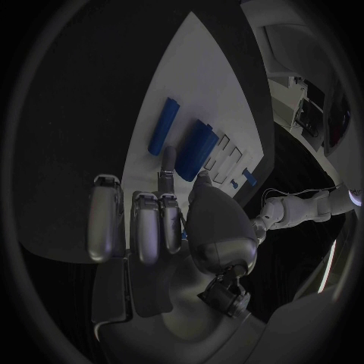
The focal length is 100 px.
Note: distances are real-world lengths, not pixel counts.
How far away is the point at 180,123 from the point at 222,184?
7.18 inches

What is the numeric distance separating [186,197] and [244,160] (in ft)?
0.562

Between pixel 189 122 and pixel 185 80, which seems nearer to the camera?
pixel 185 80

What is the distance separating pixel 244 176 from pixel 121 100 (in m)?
0.337

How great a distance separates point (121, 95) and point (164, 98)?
0.043 meters

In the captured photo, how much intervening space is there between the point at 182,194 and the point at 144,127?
0.397 feet

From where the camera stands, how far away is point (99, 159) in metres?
0.097

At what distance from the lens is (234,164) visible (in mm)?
186

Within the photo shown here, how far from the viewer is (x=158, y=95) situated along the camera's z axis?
0.285 ft

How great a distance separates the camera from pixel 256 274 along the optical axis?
510 millimetres

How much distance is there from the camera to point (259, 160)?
0.303 metres

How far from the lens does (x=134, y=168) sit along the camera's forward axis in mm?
122

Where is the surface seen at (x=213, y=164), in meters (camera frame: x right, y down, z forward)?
(0.059, -0.023, 0.169)

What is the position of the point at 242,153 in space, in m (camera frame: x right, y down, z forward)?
(0.152, -0.054, 0.214)

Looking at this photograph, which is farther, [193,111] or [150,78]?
[193,111]

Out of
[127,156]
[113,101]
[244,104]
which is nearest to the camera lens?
[113,101]

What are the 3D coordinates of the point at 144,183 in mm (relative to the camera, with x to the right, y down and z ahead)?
(-51, 3, 143)

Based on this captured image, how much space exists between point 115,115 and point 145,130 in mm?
35

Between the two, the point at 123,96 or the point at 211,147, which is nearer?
the point at 123,96

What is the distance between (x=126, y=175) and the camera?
121 millimetres

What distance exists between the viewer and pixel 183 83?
8.8 cm

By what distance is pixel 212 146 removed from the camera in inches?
4.41

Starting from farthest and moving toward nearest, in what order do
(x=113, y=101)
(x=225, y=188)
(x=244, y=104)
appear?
(x=225, y=188)
(x=244, y=104)
(x=113, y=101)
